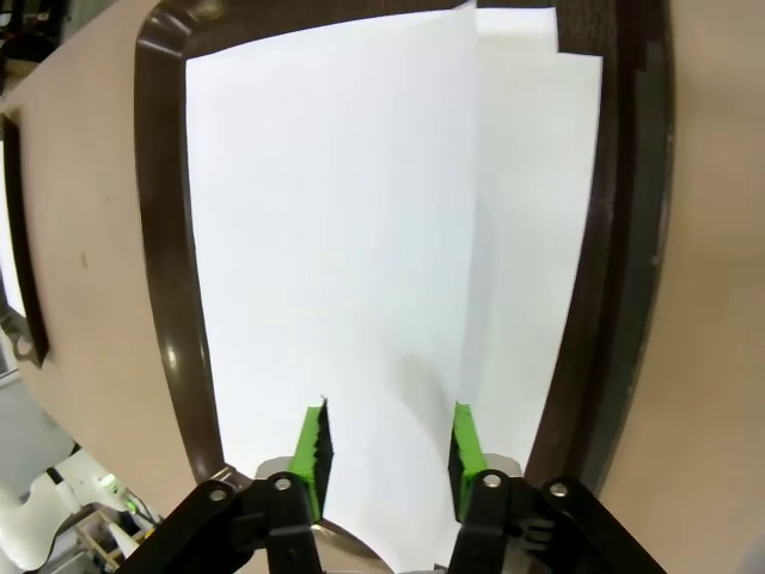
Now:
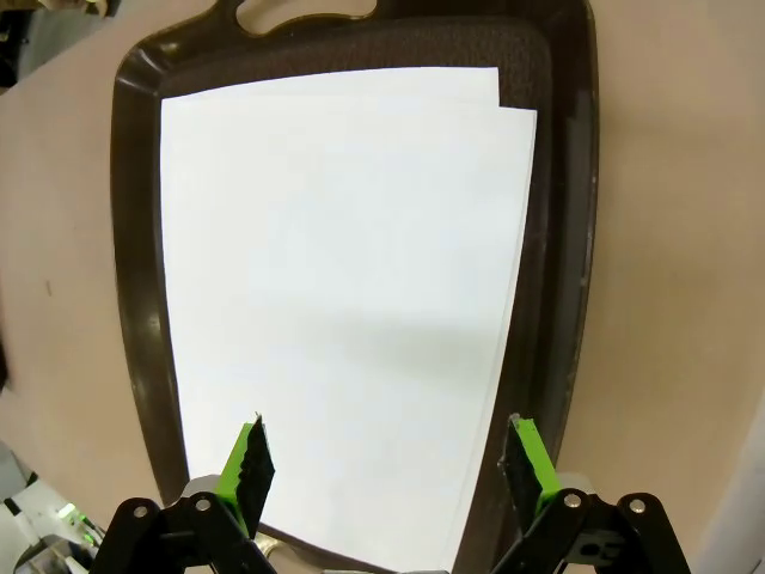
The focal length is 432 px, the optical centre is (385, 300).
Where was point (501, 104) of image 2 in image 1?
[561, 50]
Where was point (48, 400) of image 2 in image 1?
[87, 371]
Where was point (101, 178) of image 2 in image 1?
[130, 147]
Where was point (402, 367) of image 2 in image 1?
[446, 350]
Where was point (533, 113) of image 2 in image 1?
[598, 60]
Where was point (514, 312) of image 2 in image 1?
[575, 292]
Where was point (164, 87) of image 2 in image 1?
[189, 47]
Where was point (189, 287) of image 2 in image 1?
[219, 258]
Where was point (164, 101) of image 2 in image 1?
[189, 61]
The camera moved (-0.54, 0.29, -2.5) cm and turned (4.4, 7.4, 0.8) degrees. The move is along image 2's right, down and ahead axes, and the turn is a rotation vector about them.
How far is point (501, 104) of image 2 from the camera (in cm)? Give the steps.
Same point in image 1: (561, 50)
Lens distortion: too large to triangulate
Depth by eye ≈ 17.1 cm
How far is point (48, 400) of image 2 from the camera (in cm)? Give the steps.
Same point in image 1: (87, 371)
Lens distortion: too large to triangulate
Depth by eye ≈ 41.4 cm
